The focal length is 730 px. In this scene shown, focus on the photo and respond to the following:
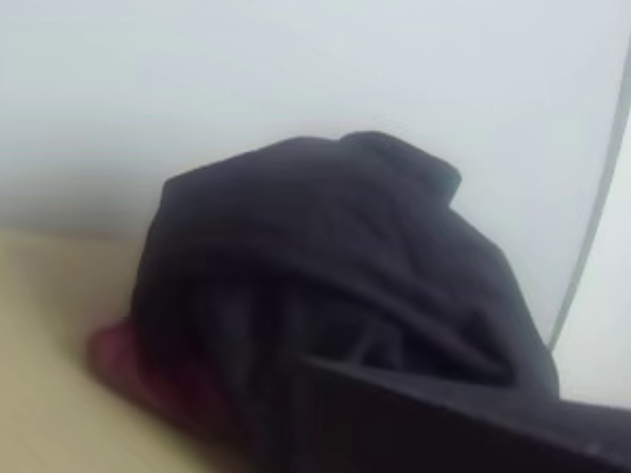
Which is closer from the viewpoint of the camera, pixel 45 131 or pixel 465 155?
pixel 45 131

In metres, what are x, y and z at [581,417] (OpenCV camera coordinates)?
(0.029, 0.018, 0.071)

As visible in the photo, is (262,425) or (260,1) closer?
(262,425)

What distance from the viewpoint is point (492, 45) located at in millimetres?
716

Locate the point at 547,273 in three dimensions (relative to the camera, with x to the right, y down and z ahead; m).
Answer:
(0.282, 0.045, 0.837)

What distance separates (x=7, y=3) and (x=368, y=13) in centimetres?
33.5

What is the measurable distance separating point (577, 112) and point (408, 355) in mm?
547

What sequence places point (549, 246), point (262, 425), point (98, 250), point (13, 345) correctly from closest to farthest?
point (262, 425)
point (13, 345)
point (98, 250)
point (549, 246)

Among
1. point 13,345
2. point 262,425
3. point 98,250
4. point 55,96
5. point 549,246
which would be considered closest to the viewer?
point 262,425

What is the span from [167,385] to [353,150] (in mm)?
179

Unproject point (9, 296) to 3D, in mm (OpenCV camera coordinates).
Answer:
(-194, 40, 434)

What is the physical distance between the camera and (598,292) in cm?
86.8

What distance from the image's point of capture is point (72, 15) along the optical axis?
0.595m

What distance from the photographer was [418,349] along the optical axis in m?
0.328

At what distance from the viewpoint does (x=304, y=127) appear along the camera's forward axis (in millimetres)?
693

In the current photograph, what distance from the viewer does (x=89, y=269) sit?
0.505 meters

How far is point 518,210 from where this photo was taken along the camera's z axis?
2.604 feet

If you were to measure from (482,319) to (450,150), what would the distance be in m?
0.427

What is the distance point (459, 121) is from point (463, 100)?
0.022 meters

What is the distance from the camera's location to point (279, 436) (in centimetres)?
31.0

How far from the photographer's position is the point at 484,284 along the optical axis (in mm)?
375

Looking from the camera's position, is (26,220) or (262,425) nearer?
(262,425)

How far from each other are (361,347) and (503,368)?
0.070 m
